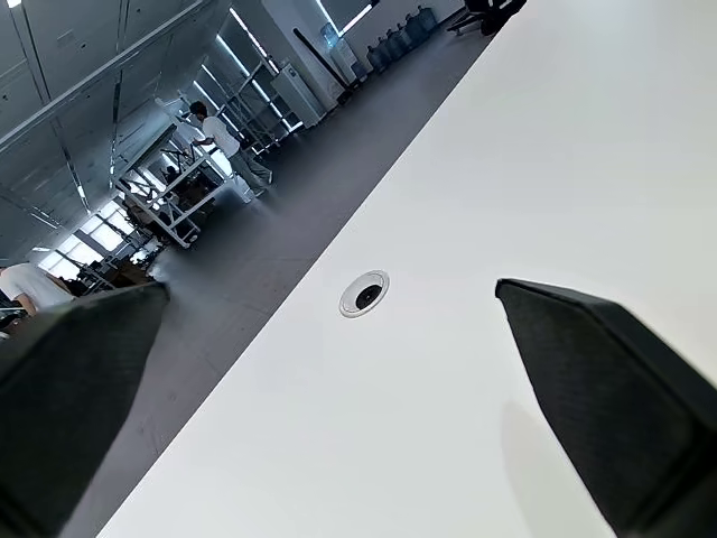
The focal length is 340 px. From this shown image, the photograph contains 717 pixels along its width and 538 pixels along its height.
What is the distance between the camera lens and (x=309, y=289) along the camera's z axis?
0.492m

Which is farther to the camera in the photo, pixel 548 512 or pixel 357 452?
pixel 357 452

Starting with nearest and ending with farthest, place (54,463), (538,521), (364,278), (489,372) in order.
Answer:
1. (54,463)
2. (538,521)
3. (489,372)
4. (364,278)

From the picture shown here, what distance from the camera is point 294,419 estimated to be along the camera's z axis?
0.301 meters

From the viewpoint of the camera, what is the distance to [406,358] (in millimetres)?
267

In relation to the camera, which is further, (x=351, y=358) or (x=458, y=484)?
(x=351, y=358)

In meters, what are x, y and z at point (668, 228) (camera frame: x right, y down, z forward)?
(0.187, -0.034, 0.203)

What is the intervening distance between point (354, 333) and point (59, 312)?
284 mm

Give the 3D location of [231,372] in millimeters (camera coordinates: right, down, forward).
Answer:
(-172, 121, 465)

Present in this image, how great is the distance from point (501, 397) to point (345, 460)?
11.3 cm

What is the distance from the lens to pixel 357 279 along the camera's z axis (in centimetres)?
41.9

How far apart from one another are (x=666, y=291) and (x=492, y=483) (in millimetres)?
135

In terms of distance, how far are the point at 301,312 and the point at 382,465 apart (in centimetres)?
26.9

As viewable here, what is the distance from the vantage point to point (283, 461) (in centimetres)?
27.1

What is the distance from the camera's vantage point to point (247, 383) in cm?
41.1

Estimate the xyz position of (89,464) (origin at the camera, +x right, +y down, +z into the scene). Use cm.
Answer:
(-5.1, 3.4, 6.4)

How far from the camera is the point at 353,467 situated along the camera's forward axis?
22.4 centimetres

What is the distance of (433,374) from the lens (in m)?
0.238

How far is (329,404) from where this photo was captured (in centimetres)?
28.5

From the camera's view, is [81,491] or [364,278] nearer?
[81,491]

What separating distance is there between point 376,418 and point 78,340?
20.9cm

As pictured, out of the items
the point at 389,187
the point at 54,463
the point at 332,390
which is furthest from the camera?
the point at 389,187

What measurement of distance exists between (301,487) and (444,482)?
112 mm
